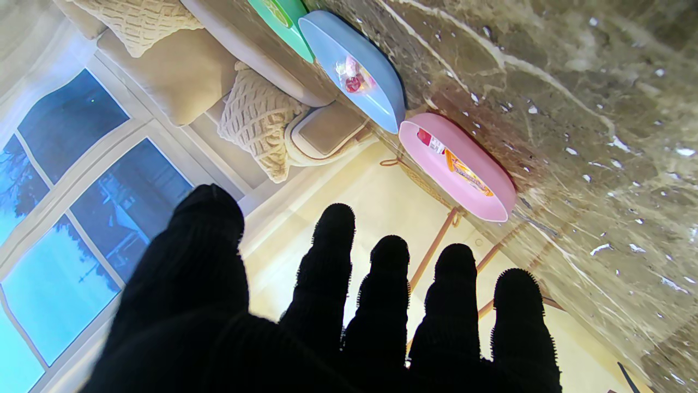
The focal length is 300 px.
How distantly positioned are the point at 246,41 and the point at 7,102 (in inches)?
21.07

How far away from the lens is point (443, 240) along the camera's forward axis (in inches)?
23.38

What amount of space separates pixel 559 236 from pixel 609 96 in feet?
0.614

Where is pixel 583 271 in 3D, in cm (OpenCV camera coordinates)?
(22.5, 6.8, 28.8)

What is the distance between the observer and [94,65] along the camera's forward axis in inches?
25.35

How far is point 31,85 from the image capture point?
629mm

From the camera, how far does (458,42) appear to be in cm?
16.2

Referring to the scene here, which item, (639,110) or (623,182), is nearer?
(639,110)

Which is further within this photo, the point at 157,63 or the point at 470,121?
the point at 157,63

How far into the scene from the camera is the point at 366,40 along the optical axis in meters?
0.247

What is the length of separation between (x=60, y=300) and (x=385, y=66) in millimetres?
692

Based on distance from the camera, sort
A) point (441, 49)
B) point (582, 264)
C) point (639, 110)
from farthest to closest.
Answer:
point (582, 264)
point (441, 49)
point (639, 110)

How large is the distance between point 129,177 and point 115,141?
0.291 feet

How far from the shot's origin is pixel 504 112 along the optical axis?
181 millimetres

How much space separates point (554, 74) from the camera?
130 mm

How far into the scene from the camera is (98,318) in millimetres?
520

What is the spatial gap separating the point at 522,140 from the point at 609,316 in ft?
0.952

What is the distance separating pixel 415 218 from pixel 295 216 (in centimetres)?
24.3

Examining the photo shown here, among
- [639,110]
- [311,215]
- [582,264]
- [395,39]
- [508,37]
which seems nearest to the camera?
[639,110]

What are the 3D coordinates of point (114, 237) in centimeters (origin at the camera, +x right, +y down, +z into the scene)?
(-44.7, 6.7, 55.3)

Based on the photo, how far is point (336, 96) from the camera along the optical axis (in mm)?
604

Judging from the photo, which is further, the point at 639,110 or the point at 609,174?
the point at 609,174

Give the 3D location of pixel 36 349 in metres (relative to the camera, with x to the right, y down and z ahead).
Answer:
(-0.563, 0.262, 0.518)
